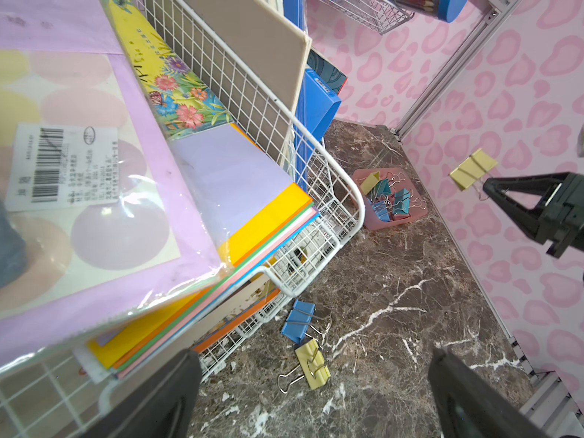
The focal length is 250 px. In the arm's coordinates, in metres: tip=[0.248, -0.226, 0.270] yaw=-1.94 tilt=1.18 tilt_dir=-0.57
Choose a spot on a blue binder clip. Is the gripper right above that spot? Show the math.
Blue binder clip: at (294, 330)
Spot straight below the gripper: (216, 406)
Error right in the picture ≈ 0.082 m
Error up in the picture ≈ 0.082 m
Picture right, in the arm's axes = (cos(yaw), sin(yaw)) = (cos(-1.94), sin(-1.94)) = (-0.361, -0.933)
Picture up, in the arm's axes = (-sin(yaw), cos(yaw)) = (0.933, -0.361)
Move = error right × picture right + error up × picture up = 0.082 × (-0.361, -0.933) + 0.082 × (0.933, -0.361) = (0.047, -0.106) m
Target = tip + move = (0.248, -0.226) + (0.047, -0.106) = (0.295, -0.332) m
Length of the move = √(0.047² + (-0.106)²) = 0.116 m
Lined up (within 0.02 m)? 0.116 ≥ 0.02, so no
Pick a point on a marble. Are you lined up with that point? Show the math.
Marble: at (395, 293)
Spot straight below the gripper: (216, 406)
Error right in the picture ≈ 0.287 m
Error up in the picture ≈ 0.171 m
Picture right, in the arm's axes = (cos(yaw), sin(yaw)) = (cos(-1.94), sin(-1.94)) = (-0.361, -0.933)
Picture up, in the arm's axes = (-sin(yaw), cos(yaw)) = (0.933, -0.361)
Move = error right × picture right + error up × picture up = 0.287 × (-0.361, -0.933) + 0.171 × (0.933, -0.361) = (0.056, -0.330) m
Target = tip + move = (0.248, -0.226) + (0.056, -0.330) = (0.304, -0.556) m
Length of the move = √(0.056² + (-0.330)²) = 0.335 m
Lined up (within 0.02 m)? 0.335 ≥ 0.02, so no
